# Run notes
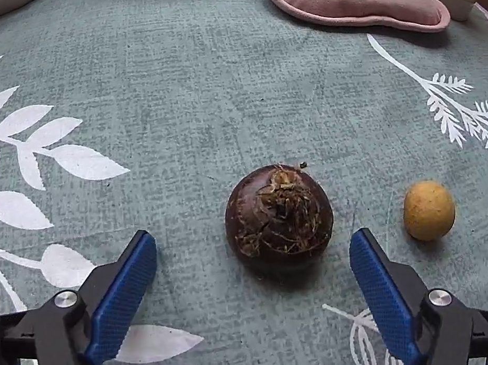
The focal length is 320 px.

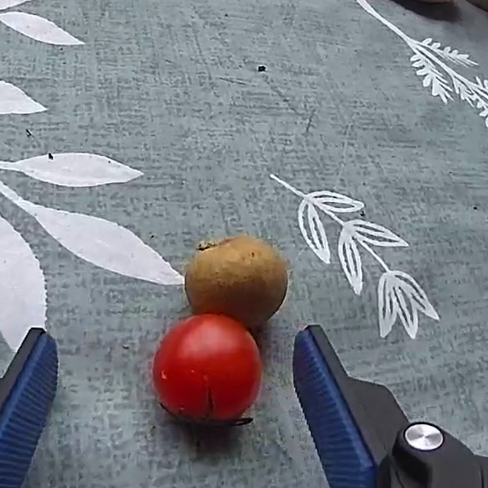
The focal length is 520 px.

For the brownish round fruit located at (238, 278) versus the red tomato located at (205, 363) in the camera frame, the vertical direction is up.
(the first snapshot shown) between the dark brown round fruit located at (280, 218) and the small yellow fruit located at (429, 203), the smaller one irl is the small yellow fruit.
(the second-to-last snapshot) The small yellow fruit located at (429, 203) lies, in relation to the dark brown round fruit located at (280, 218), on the right side of it in the image.
